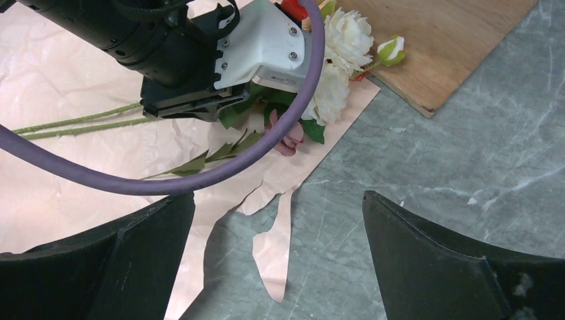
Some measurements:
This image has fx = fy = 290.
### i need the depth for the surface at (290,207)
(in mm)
326mm

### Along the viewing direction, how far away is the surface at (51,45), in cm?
39.4cm

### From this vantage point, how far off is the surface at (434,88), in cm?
32.5cm

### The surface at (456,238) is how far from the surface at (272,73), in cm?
15.5cm

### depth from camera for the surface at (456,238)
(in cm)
8.2cm

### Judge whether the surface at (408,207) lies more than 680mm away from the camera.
no

